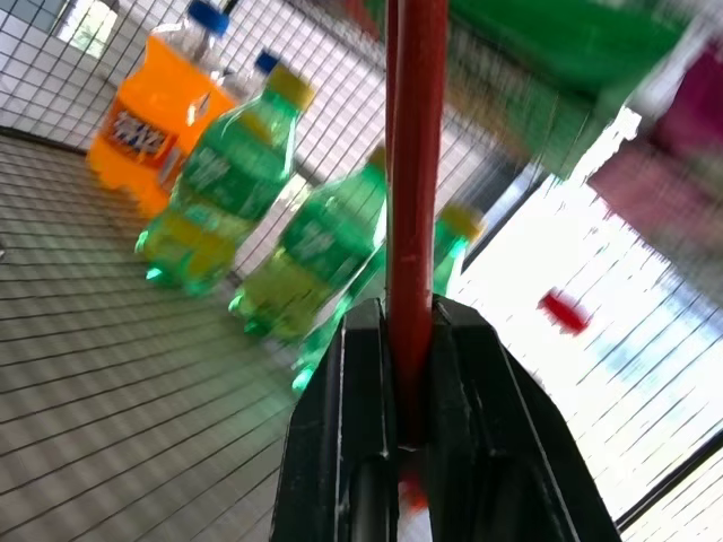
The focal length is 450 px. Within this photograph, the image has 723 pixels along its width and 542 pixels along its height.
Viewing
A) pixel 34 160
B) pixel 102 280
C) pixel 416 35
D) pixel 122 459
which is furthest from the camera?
pixel 34 160

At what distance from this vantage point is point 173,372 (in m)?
0.244

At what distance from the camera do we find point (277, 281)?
0.305 meters

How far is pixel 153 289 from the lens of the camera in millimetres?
297

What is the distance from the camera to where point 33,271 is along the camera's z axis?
232 mm

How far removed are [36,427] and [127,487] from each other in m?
0.040

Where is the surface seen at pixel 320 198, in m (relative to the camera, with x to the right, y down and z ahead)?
(-0.024, -0.050, 0.308)

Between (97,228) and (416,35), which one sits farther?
(97,228)

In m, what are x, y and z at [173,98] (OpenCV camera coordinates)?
(-0.139, -0.132, 0.338)

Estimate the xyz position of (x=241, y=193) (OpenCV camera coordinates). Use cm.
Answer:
(-7.3, -5.0, 28.5)

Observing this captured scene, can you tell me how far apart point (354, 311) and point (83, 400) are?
6.48 inches

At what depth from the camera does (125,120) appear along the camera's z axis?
335 mm

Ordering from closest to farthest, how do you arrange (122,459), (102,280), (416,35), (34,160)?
(416,35)
(122,459)
(102,280)
(34,160)

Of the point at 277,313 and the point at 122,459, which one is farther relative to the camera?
the point at 277,313

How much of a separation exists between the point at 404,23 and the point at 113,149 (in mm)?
339

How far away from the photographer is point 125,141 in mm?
337

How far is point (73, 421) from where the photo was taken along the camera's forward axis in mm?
177

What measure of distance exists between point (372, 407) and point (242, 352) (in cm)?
26.3

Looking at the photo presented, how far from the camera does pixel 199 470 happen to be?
20.1 cm

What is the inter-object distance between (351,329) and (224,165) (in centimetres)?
23.1

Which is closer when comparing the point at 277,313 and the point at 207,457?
the point at 207,457

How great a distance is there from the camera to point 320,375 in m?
0.072

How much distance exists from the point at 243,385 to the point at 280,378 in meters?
0.041
